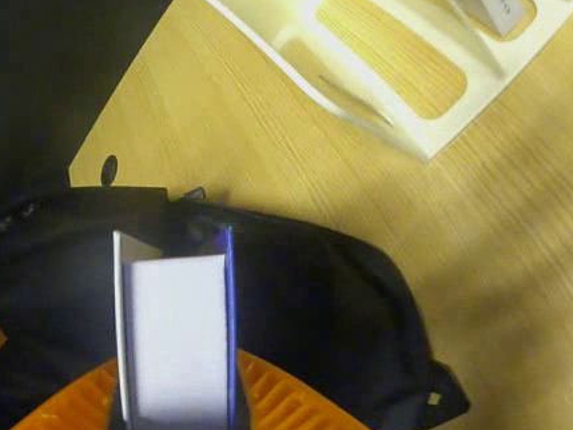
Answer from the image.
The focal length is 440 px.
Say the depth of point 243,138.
About 42.9 centimetres
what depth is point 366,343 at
About 27.9 centimetres
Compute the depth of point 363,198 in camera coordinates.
About 33.3 centimetres
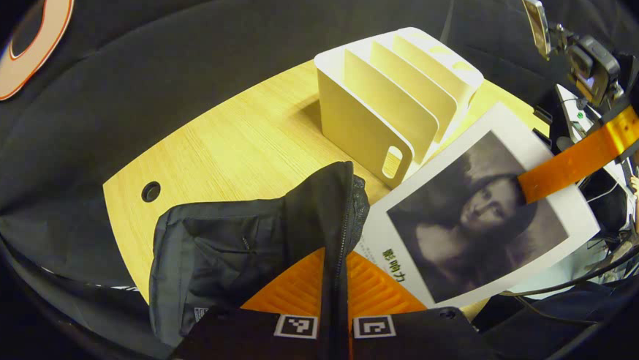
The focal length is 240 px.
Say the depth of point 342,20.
About 53.4 centimetres
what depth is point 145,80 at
About 31.5 centimetres
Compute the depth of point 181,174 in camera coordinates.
About 43.1 centimetres
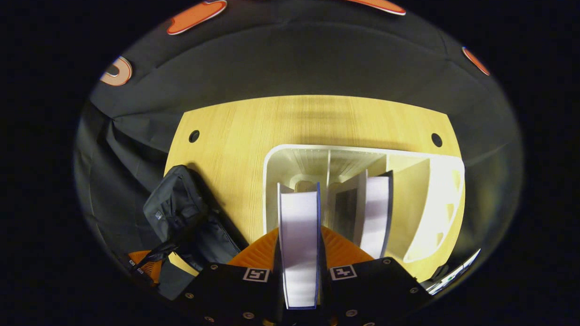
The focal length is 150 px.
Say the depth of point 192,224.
About 27.7 centimetres
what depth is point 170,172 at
About 35.1 centimetres
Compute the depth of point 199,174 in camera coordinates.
About 40.3 centimetres
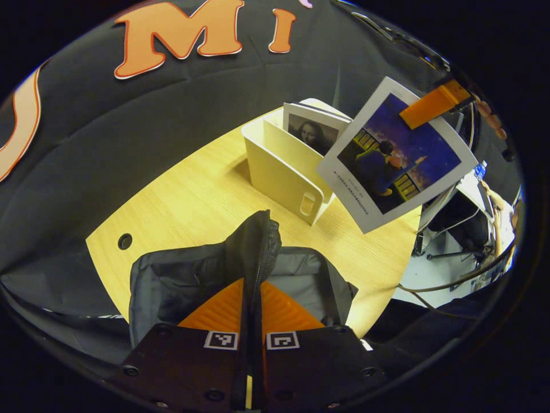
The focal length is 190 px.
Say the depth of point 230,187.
About 49.0 centimetres
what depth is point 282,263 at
About 32.8 centimetres
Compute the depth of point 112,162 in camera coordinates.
About 30.5 centimetres
